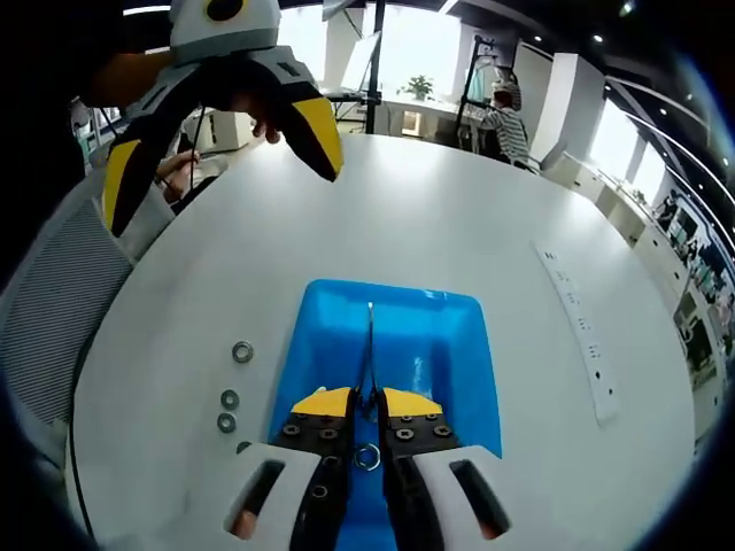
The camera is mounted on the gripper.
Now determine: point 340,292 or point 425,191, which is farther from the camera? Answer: point 425,191
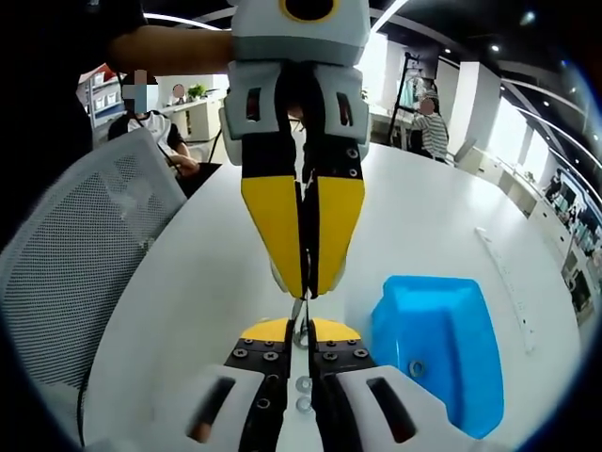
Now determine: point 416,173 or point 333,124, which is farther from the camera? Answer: point 416,173
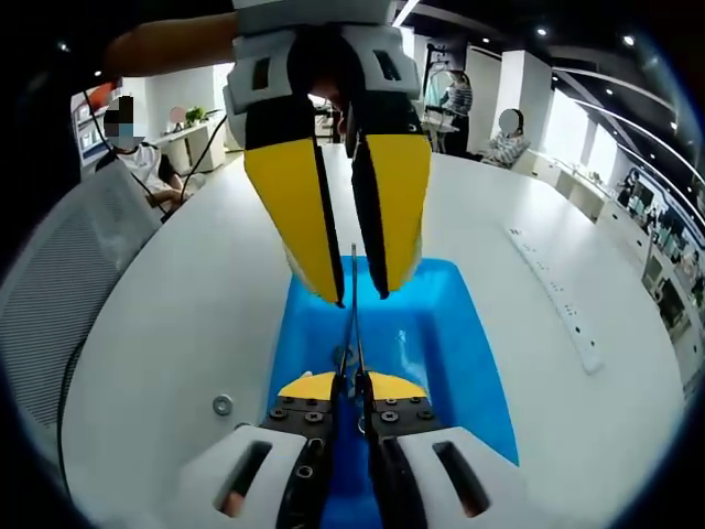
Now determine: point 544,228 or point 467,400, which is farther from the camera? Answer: point 544,228
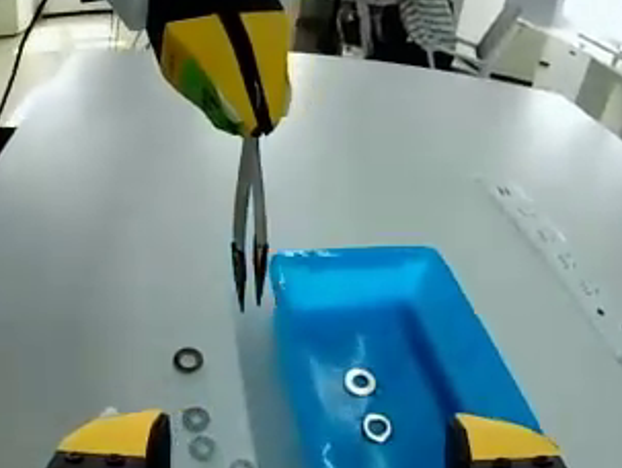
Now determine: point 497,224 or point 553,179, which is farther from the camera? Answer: point 553,179
